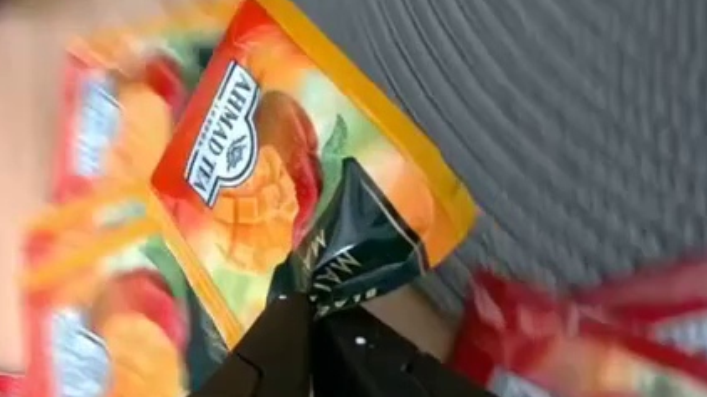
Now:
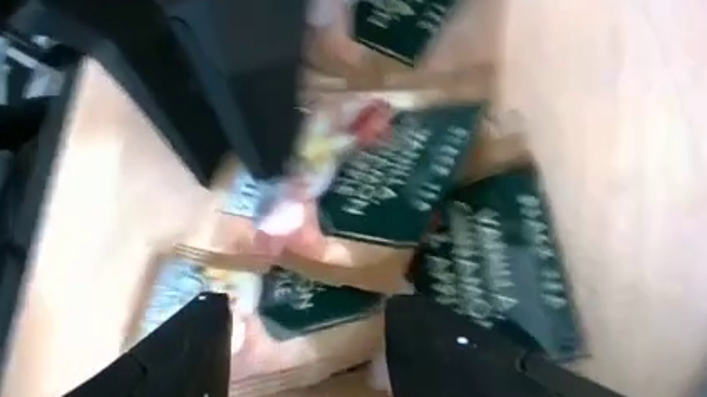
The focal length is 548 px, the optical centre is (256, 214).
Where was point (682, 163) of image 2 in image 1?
out of view
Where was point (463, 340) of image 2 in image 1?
on the gripper
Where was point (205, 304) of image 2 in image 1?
on the gripper
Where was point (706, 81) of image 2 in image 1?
out of view
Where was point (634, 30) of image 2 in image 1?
out of view
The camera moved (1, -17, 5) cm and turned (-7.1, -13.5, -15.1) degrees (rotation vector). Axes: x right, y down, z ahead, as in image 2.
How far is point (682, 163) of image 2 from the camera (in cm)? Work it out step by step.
Same point in image 1: out of view, so can't triangulate
Depth ≈ 9.9 cm
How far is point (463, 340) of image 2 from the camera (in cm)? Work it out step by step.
Same point in image 1: it moves with the camera, so can't triangulate
Depth ≈ 8.0 cm
